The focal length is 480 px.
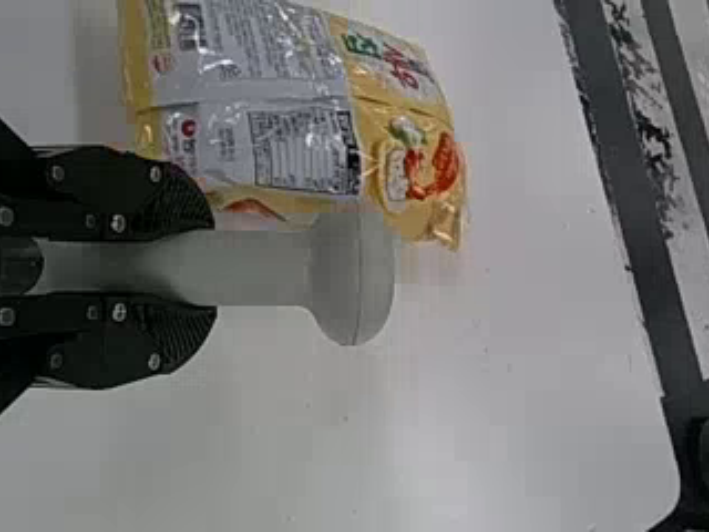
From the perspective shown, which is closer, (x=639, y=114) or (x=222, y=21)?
(x=222, y=21)

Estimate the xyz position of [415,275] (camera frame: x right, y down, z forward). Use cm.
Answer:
(4.8, 0.8, 38.3)

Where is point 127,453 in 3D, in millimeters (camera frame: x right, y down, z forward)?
(-121, 100, 258)

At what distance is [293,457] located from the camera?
0.992 feet

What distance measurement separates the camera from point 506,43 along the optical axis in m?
0.517

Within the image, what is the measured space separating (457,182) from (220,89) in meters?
0.176

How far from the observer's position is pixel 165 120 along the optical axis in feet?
0.876

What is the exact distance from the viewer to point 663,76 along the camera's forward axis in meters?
2.427

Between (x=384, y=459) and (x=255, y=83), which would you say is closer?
(x=255, y=83)

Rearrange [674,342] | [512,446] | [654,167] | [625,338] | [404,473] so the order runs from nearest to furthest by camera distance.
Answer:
[404,473]
[512,446]
[625,338]
[674,342]
[654,167]

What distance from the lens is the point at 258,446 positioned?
29.3cm

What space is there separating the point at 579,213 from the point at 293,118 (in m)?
0.363

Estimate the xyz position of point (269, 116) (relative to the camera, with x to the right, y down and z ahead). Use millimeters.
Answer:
(-49, -87, 280)

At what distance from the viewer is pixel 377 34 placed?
34.7 cm

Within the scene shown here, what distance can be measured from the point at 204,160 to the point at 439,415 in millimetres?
248

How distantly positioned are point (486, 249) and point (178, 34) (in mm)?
293

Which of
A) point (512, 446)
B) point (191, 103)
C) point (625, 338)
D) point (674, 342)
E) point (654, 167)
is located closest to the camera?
point (191, 103)

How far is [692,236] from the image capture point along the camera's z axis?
2204 millimetres

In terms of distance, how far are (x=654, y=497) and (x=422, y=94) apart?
452 mm

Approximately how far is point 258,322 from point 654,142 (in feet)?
8.151

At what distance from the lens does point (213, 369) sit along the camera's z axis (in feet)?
0.951

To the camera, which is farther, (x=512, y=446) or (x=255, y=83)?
(x=512, y=446)

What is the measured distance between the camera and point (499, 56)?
50.6 cm
